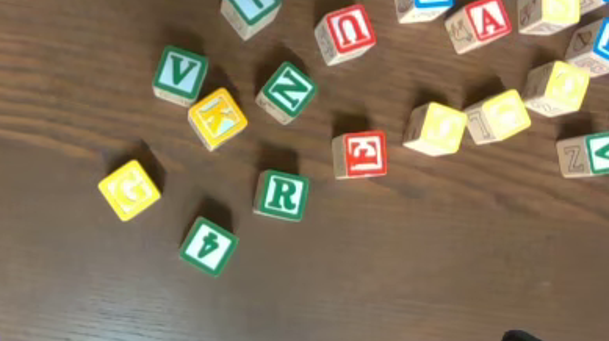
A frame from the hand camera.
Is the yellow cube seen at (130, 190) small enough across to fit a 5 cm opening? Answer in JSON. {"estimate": true}
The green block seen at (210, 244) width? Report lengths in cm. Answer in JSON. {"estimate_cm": 3.1}
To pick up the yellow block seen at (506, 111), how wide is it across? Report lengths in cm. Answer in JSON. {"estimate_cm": 2.9}
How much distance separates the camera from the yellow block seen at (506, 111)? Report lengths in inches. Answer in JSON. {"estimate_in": 14.4}
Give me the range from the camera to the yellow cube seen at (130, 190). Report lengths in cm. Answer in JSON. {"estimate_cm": 33.2}
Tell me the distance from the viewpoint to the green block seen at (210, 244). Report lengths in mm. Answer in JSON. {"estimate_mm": 337}
